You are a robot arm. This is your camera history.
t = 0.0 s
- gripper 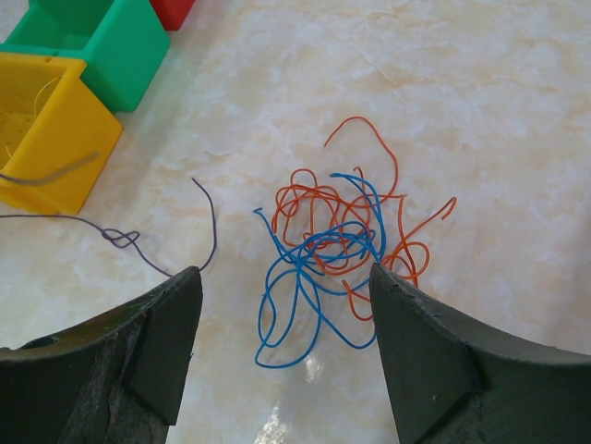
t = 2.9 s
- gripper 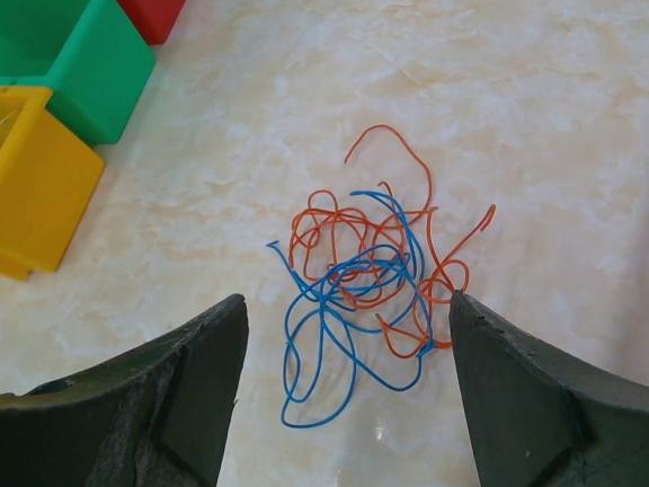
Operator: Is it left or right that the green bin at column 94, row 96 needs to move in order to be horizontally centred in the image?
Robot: right
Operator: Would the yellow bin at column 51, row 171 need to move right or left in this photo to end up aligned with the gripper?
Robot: right
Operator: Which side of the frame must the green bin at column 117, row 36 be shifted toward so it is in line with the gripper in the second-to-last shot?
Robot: right
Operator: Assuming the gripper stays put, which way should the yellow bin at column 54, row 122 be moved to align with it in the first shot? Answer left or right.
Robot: right
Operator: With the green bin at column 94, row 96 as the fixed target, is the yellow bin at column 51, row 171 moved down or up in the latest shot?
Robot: up
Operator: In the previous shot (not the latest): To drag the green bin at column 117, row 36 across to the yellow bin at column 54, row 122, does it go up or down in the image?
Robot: down
